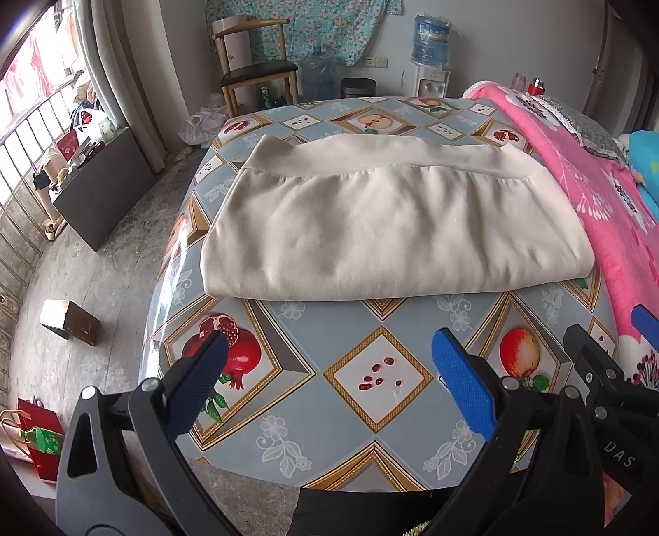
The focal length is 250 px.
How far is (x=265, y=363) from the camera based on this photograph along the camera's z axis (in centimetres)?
20.6

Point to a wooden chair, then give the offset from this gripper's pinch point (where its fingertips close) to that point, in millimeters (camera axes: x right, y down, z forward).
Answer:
(255, 74), offset (-376, -979, 846)

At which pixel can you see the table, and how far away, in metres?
[313, 396], 0.188 metres

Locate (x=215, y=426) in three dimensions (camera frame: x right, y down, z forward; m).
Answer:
(-0.102, 0.145, 0.173)

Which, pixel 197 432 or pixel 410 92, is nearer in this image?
pixel 197 432

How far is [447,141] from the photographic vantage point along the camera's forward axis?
1.323 feet

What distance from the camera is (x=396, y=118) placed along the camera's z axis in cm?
45.4

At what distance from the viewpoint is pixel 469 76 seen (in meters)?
1.382

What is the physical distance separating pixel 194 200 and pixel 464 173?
0.386 m

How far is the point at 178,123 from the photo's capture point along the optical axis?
1.227m

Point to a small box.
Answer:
(70, 322)

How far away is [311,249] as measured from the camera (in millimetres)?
238

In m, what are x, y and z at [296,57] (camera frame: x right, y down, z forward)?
(-0.245, -1.455, 1.357)

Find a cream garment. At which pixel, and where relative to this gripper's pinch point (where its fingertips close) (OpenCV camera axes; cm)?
(387, 223), offset (5.7, -7.4, 11.5)

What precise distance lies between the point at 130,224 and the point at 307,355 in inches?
52.03

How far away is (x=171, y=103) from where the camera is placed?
1115 mm

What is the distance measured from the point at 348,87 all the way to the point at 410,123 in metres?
1.242

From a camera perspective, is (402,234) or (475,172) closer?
(402,234)

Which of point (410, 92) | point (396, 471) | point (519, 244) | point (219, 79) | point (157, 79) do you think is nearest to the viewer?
point (396, 471)

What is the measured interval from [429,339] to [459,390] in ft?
0.456

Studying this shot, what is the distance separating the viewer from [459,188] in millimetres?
263
